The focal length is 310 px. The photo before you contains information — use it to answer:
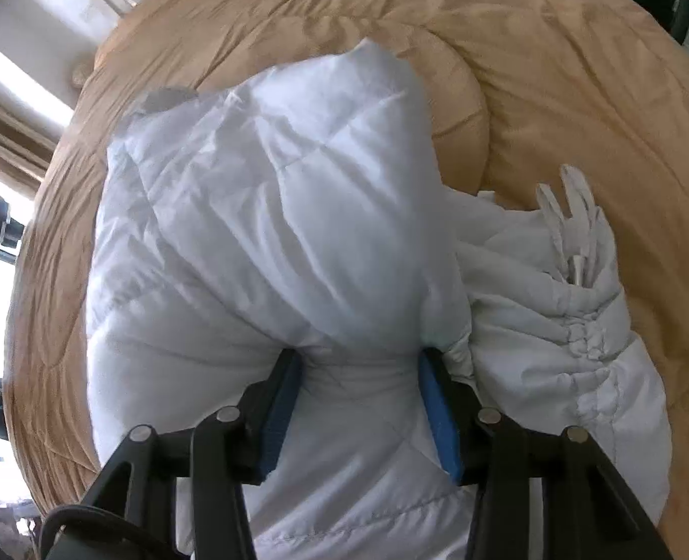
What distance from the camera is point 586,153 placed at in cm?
13.1

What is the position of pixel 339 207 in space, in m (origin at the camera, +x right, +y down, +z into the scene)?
(-0.002, -0.026, 0.109)

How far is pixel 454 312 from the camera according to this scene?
11.3cm

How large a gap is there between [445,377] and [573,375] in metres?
0.062

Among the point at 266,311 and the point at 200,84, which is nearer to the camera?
the point at 266,311

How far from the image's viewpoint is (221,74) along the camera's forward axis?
0.829ft

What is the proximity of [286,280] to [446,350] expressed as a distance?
2.67 inches

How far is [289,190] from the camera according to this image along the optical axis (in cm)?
11.4

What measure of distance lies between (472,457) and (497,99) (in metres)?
0.205

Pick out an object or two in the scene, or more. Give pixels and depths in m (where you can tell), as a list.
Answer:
- tan quilted bedspread (615,113)
- raised hump (459,83): 0.169 m

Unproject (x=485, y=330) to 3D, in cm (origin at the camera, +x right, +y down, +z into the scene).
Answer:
(5.7, 2.1, 11.4)

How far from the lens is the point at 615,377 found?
0.093m

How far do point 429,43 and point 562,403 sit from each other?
0.863 ft

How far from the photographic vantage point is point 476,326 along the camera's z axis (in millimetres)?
117

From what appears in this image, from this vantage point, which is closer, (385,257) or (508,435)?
(508,435)

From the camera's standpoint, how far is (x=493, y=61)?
0.168 meters

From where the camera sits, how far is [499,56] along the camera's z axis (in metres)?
0.167

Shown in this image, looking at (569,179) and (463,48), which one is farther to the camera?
(463,48)
